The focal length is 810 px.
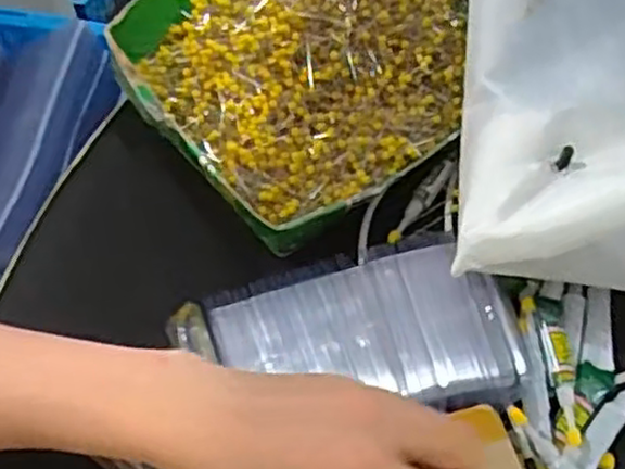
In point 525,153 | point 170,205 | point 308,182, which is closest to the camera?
point 525,153

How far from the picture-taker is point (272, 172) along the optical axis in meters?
0.48

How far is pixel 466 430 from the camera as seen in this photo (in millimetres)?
332

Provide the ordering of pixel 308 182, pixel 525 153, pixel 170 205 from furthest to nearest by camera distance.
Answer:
pixel 170 205 > pixel 308 182 > pixel 525 153

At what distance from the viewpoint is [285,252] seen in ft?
1.54

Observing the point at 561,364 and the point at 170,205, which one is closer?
the point at 561,364

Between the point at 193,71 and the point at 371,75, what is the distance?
0.11 metres

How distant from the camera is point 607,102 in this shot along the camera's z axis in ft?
1.33

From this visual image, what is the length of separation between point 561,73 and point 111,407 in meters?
0.28

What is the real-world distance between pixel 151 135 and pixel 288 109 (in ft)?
0.30

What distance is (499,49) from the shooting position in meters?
0.45

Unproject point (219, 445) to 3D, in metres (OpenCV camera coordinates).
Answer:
(-0.036, 0.081, 0.307)

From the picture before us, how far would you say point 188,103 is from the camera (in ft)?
1.67

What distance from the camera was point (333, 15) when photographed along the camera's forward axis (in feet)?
1.71

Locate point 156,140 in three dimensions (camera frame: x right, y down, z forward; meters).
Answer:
(-0.100, -0.060, 0.518)

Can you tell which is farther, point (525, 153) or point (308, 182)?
point (308, 182)

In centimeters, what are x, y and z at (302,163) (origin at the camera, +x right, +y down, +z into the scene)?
(-0.6, -4.2, 48.0)

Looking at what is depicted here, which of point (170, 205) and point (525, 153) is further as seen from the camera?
point (170, 205)

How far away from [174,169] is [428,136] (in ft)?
0.54

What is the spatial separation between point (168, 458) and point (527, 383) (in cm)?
19.4

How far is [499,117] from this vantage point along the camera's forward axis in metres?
0.43

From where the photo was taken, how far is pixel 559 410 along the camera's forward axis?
16.59 inches

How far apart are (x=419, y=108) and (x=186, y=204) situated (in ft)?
0.54
